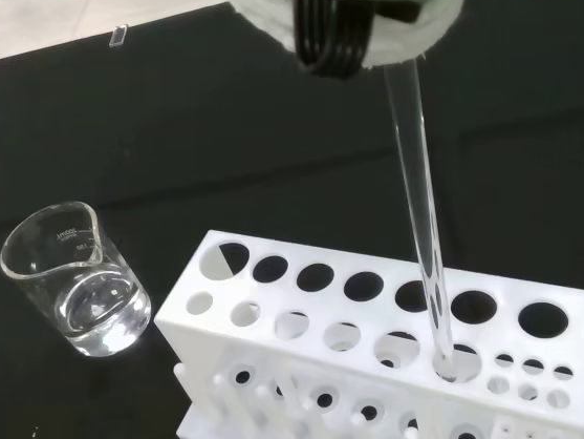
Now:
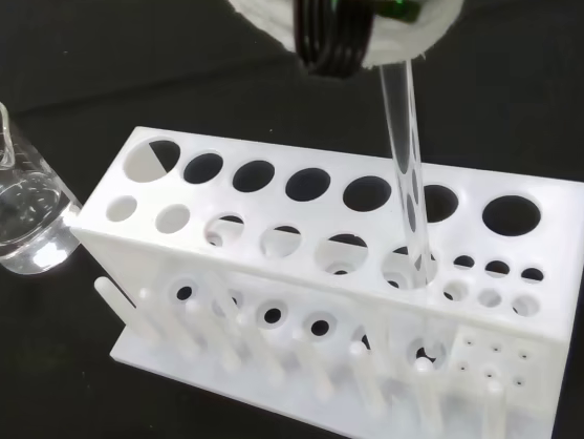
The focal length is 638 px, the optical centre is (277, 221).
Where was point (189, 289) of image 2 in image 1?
[247, 373]
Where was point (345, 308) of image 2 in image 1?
[391, 395]
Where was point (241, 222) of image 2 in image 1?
[307, 318]
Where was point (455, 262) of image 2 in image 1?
[496, 359]
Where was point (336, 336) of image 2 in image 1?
[385, 421]
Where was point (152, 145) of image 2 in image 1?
[222, 247]
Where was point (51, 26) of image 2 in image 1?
[114, 129]
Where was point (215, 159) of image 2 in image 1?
[280, 261]
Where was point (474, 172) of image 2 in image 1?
[508, 281]
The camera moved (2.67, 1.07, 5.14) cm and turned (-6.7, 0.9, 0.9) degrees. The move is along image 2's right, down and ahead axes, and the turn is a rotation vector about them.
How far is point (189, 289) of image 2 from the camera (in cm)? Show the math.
Match in image 1: (247, 373)
Lens distortion: small
With the camera's turn undone = (247, 373) rotated by (6.7, -0.9, -0.9) degrees = (239, 297)
Disparity in x = 239 - 189 = 50 px
Pixels from centre = 239 - 277 = -38 px
Depth = (focal length * move right - pixels from centre * move ahead) / disparity = (638 * 2.67 - (-38) * 5.14) / 50 = (1703.46 - (-195.32)) / 50 = 1898.78 / 50 = 38.0 cm
